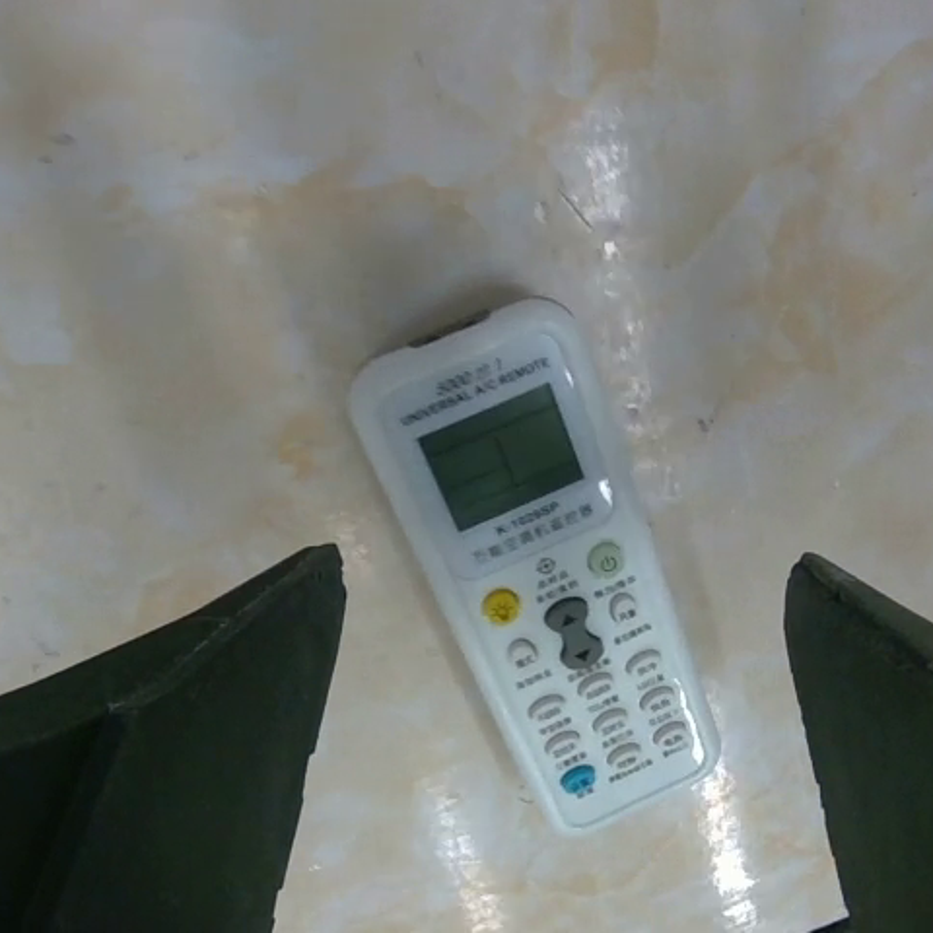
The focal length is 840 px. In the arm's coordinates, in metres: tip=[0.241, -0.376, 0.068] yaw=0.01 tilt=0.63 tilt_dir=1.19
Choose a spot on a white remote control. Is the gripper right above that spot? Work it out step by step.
White remote control: pixel (533, 554)
Where the gripper would land: (515, 514)
Gap right in the image ≈ 0.004 m
Gap up in the image ≈ -0.011 m
Image right, in the arm's axes = (cos(yaw), sin(yaw)) = (cos(0.01), sin(0.01)) = (1.000, 0.010)
Image up, in the arm's axes = (-sin(yaw), cos(yaw)) = (-0.010, 1.000)
Move = gap right × image right + gap up × image up = 0.004 × (1.000, 0.010) + (-0.011) × (-0.010, 1.000) = (0.004, -0.011) m
Target = tip + move = (0.241, -0.376) + (0.004, -0.011) = (0.245, -0.387) m
Distance to move = √(0.004² + (-0.011)²) = 0.012 m
Lined up (within 0.02 m)? 0.012 < 0.02, so yes
